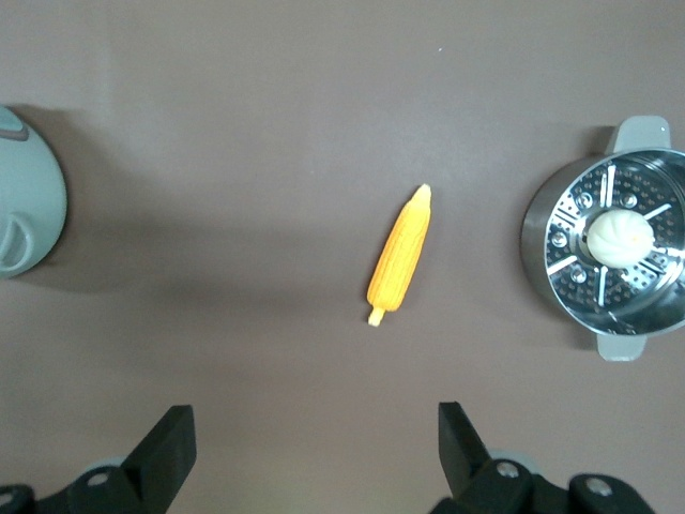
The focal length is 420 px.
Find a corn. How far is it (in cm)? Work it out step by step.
Position in the image: (396, 267)
Endpoints: (373, 325), (426, 185)
Apparent size = sqrt((426 - 373)^2 + (325 - 185)^2) = 150 px
True size: about 20.9 cm
Depth = focal length * true size / apparent size = 420 * 20.9 / 150 = 58.5 cm
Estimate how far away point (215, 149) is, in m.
0.582
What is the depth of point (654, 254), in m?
0.574
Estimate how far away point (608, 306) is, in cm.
59.5
